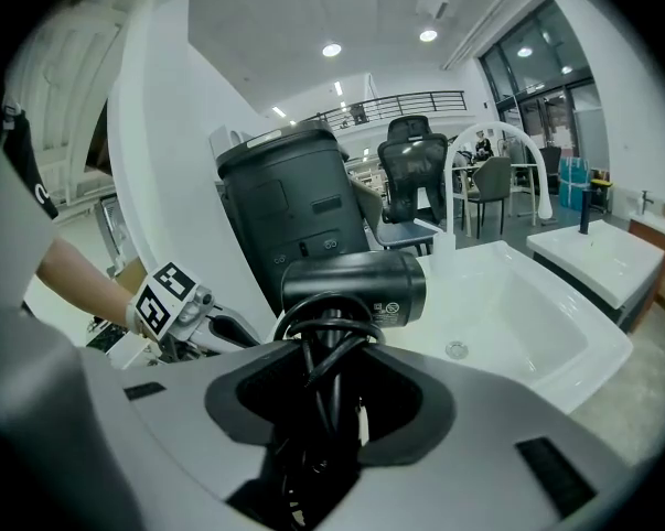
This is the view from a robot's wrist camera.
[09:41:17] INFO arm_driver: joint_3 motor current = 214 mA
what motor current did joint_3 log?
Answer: The joint_3 motor current was 214 mA.
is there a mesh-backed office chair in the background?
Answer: Yes, a black one.
What distance is there between the spot at (438, 245) and the hair dryer @ (352, 290) (mm)? Just the number.
Answer: 355
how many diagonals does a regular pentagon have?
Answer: A regular pentagon has five diagonals.
how far between the spot at (429, 197) and the spot at (285, 250)
Answer in mm. Just the number.
Answer: 1082
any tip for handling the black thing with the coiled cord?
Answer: Keep it and its cord away from water.
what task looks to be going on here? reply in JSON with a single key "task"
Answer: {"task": "handling a black hair dryer next to a white sink"}
